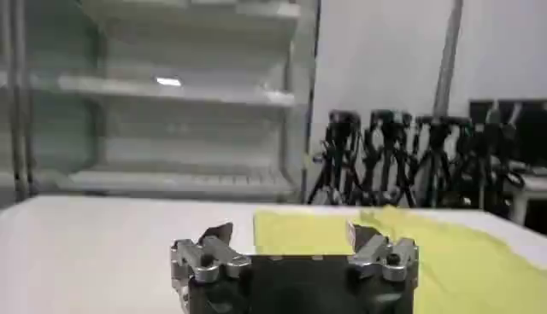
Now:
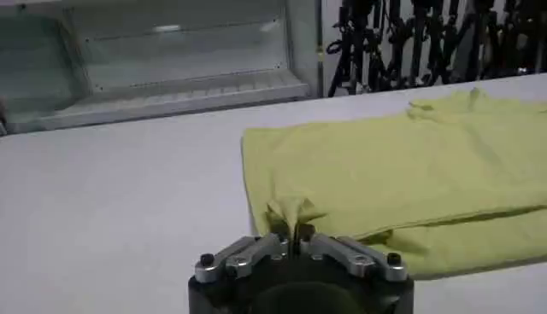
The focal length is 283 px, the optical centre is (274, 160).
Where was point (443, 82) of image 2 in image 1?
[407, 199]
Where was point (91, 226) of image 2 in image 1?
[123, 278]
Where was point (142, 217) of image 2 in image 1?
[160, 276]
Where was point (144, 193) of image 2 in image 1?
[160, 259]
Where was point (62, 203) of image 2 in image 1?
[98, 258]
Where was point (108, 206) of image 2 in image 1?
[134, 265]
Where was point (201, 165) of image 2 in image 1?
hidden
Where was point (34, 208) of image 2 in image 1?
[77, 258]
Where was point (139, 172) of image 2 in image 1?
[156, 243]
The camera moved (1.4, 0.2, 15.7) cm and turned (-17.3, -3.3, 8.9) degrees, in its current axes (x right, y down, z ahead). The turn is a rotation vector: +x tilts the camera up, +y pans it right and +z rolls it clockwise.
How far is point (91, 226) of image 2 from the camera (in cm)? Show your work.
Match in image 1: (123, 278)
Lens distortion: small
Without the rotation = (123, 278) rotated by (17.3, 3.3, -8.9) degrees = (166, 203)
Parallax in x = 166 - 91 = 75 px
Pixels from centre = 166 - 274 = -108 px
Depth = (focal length × move right - pixels from centre × move ahead) / parallax = (283 × 1.4 - (-108) × 15.7) / 75 = (396.2 - (-1695.6)) / 75 = 2091.8 / 75 = 27.9 cm
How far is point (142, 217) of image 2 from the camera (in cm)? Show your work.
Match in image 1: (160, 276)
Lens distortion: small
Without the rotation = (160, 276) rotated by (17.3, 3.3, -8.9) degrees = (198, 197)
Parallax in x = 198 - 142 = 56 px
Pixels from centre = 198 - 274 = -76 px
Depth = (focal length × move right - pixels from centre × move ahead) / parallax = (283 × 1.4 - (-76) × 15.7) / 56 = (396.2 - (-1193.2)) / 56 = 1589.4 / 56 = 28.4 cm
